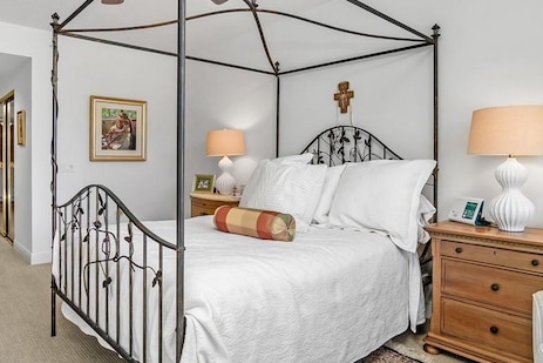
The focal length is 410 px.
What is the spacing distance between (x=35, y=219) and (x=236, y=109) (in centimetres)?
246

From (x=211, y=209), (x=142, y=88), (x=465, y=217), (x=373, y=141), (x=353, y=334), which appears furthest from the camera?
(x=142, y=88)

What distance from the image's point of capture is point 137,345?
70.6 inches

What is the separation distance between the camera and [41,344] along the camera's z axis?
8.23 feet

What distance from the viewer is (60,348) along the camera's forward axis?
2.47 meters

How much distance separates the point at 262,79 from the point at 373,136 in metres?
1.45

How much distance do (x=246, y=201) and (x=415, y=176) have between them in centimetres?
120

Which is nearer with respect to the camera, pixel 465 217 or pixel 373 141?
pixel 465 217

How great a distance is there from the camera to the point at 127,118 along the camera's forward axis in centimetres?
476

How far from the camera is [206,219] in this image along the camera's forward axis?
3.09m

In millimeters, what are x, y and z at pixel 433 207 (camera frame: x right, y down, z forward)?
(1064, 165, 2808)

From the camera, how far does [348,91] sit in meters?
3.42

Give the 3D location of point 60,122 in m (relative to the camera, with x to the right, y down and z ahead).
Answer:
(-2.27, -0.63, 4.26)

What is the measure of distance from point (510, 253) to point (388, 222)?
0.62 meters

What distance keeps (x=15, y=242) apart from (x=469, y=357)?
16.3 feet

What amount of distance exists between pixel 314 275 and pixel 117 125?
3563 millimetres

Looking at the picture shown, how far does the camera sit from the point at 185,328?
4.91 feet

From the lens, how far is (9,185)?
5.41 meters

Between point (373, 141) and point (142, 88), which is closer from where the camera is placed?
point (373, 141)

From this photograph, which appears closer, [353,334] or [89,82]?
[353,334]

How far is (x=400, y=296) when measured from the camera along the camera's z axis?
8.20ft

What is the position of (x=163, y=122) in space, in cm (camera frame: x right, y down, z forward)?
(-137, -75, 511)

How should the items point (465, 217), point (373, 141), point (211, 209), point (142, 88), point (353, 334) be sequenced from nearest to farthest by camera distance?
1. point (353, 334)
2. point (465, 217)
3. point (373, 141)
4. point (211, 209)
5. point (142, 88)
